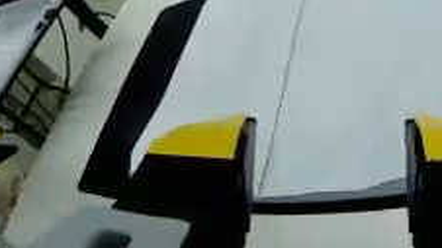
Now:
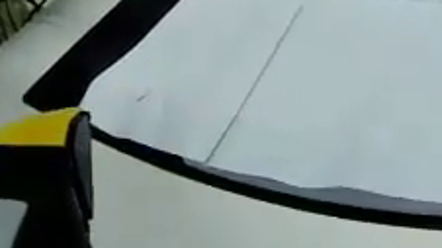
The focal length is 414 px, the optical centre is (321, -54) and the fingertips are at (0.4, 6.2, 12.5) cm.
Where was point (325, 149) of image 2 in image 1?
[363, 144]
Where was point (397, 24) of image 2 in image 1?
out of view
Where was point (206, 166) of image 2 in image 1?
[260, 198]
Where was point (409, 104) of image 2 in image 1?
[434, 69]
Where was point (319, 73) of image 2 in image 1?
[339, 67]
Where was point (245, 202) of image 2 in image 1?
[305, 220]
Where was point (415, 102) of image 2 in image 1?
[439, 65]
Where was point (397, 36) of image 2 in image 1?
[403, 2]
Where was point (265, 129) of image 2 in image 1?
[303, 143]
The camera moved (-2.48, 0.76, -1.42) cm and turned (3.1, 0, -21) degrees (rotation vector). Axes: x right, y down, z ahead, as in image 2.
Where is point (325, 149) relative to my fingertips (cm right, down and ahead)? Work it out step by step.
Match in image 1: (363, 144)
Lens distortion: large, but it has little effect on this depth
With the camera's turn undone = (363, 144) rotated by (-3.1, 0, 21) degrees = (284, 174)
Shift in x = 284 - 325 = -41 px
Pixels from centre = 284 - 321 = -37 px
Depth = (focal length × move right - pixels from centre × move ahead) / shift = (414 × (-2.48) - (-37) × (-1.42)) / (-41) = (-1026.72 - 52.54) / (-41) = -1079.26 / (-41) = 26.3 cm
Right of the camera ≈ 0.3 cm
Down from the camera ≈ 14.1 cm
From the fingertips = (right, down, depth) - fingertips = (0.3, 14.1, 26.3) - (0.4, 6.2, 12.5) = (-0.1, 7.9, 13.8) cm
If I closed now, would that point be between the fingertips? no
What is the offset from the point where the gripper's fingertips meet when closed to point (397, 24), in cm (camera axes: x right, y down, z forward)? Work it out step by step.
Match in image 1: out of view, so can't triangulate
Depth ≈ 37.9 cm
Right of the camera ≈ 7.2 cm
Down from the camera ≈ 7.4 cm
From the fingertips = (right, down, depth) - fingertips = (7.2, 7.4, 37.9) - (0.4, 6.2, 12.5) = (6.8, 1.2, 25.4) cm
If I closed now, would that point be between the fingertips? no
